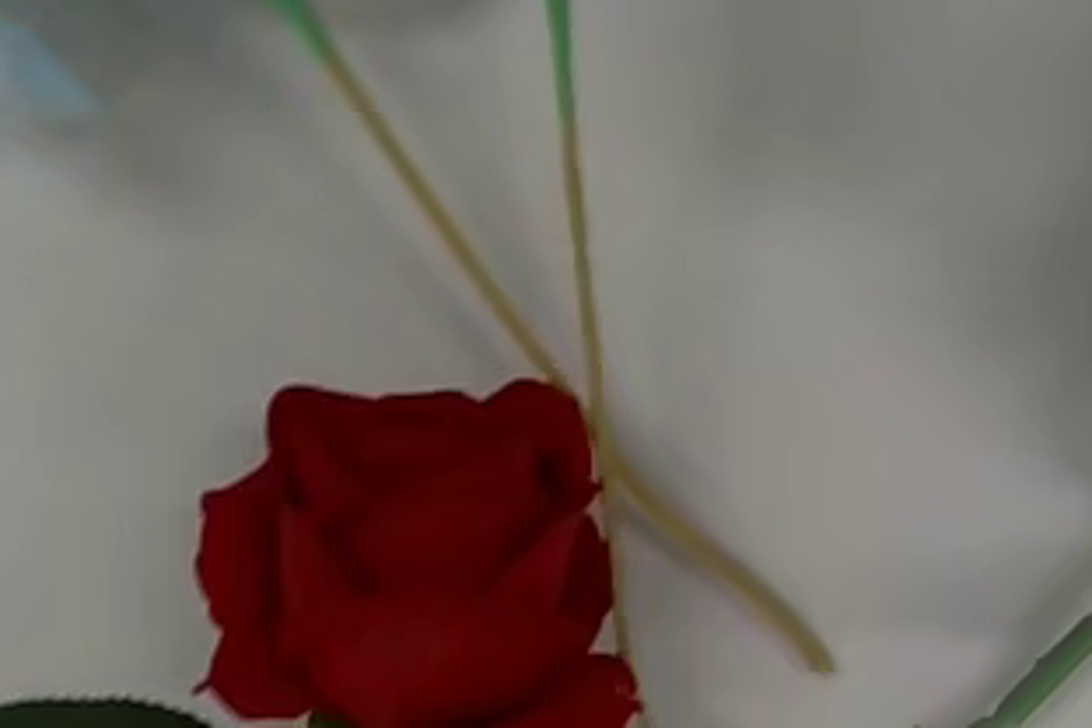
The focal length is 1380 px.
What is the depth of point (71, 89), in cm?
29.1
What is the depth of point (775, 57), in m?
0.257
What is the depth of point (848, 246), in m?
0.261
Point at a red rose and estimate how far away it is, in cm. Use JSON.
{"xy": [453, 579], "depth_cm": 24.3}
